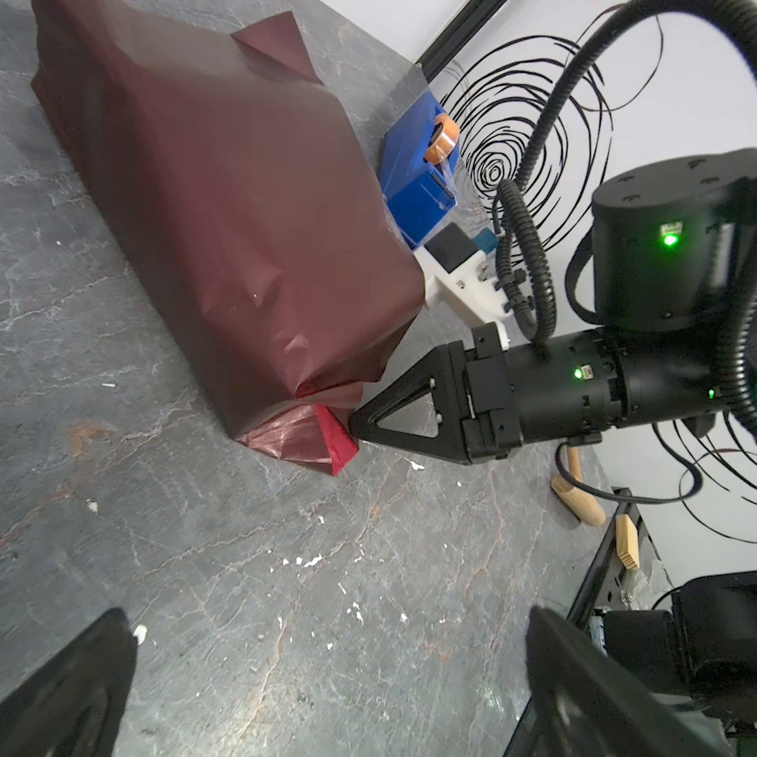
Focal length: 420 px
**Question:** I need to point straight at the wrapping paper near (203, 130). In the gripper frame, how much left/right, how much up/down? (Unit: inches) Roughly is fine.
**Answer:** It's 2 in to the left and 4 in up.

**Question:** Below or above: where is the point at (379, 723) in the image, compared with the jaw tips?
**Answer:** The point at (379, 723) appears below the jaw tips in the image.

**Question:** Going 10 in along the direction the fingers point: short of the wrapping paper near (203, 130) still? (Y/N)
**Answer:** N

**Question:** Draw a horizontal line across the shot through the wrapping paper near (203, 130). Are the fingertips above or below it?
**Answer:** In the shot, the fingertips are below the wrapping paper near (203, 130).

